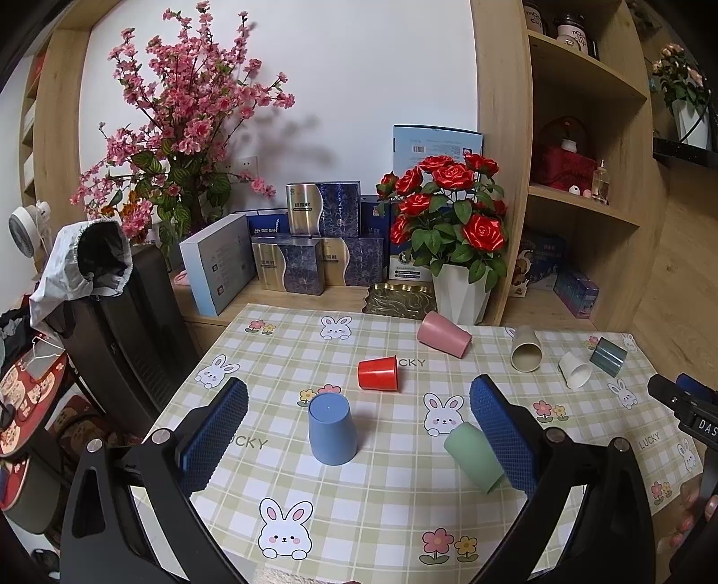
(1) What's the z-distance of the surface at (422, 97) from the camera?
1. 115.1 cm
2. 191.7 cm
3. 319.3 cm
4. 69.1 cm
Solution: 4
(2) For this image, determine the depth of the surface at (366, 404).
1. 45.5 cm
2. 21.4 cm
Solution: 1
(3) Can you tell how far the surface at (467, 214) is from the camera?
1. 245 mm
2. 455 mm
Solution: 2
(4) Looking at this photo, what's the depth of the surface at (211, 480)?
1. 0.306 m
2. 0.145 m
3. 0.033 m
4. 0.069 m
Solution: 1
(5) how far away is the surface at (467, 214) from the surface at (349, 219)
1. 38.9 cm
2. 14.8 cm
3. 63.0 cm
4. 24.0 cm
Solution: 1
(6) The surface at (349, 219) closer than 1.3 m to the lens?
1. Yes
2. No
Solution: 1
